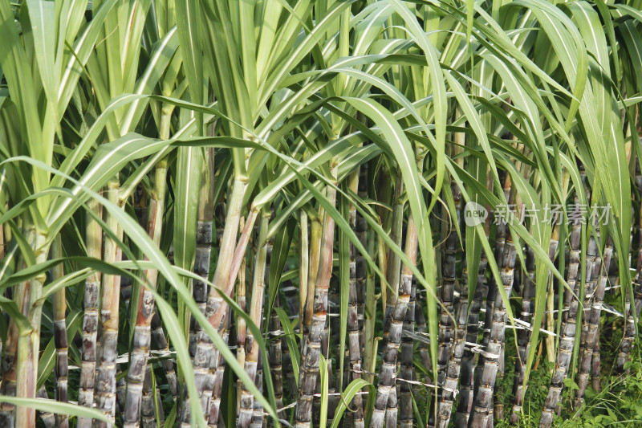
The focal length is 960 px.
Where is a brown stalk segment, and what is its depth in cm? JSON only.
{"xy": [219, 308], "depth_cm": 214.9}
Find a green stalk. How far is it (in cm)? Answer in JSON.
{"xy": [109, 317], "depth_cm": 220.0}
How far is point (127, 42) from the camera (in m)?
2.136
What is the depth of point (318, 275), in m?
2.474
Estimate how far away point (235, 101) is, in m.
2.086
